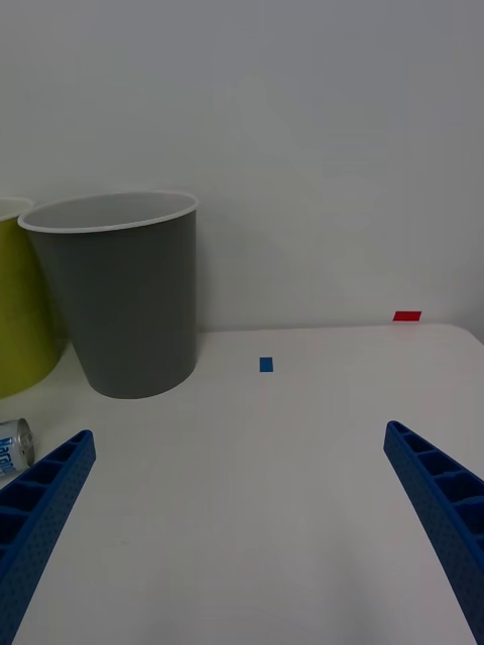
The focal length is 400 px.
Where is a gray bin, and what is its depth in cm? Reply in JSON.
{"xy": [127, 291], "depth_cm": 43.3}
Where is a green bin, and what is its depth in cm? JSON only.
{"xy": [20, 302], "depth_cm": 52.4}
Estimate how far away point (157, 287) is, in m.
0.44
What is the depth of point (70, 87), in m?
0.50
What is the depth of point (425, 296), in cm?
59.8
